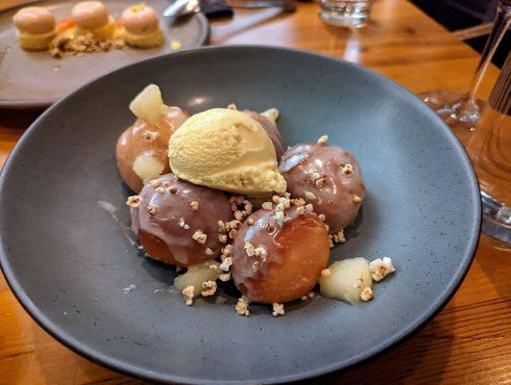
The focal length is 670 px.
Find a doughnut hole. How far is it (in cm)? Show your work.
Position in the image: (281, 259)
Edge pixels: (236, 286), (327, 233)
Size in pixels = √((327 − 236)² + (286 − 233)²) = 105 px
Actual size ≈ 5.0 cm
Distance from the camera = focal length × actual size ÷ size in pixels = 670 × 5.0 ÷ 105 = 31.9 cm
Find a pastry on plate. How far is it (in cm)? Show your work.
Position in the image: (35, 28)
Edge pixels: (29, 7), (40, 49)
Size in pixels = √((40 − 29)² + (49 − 7)²) = 43 px
Actual size ≈ 3.5 cm
Distance from the camera = focal length × actual size ÷ size in pixels = 670 × 3.5 ÷ 43 = 54.5 cm
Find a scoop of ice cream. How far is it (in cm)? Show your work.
Position in the image: (226, 153)
Edge pixels: (173, 135), (284, 180)
Size in pixels = √((284 − 173)² + (180 − 135)²) = 120 px
Actual size ≈ 6.2 cm
Distance from the camera = focal length × actual size ÷ size in pixels = 670 × 6.2 ÷ 120 = 34.6 cm
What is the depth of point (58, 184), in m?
0.369
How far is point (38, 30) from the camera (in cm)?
53.8
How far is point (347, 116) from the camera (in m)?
0.413
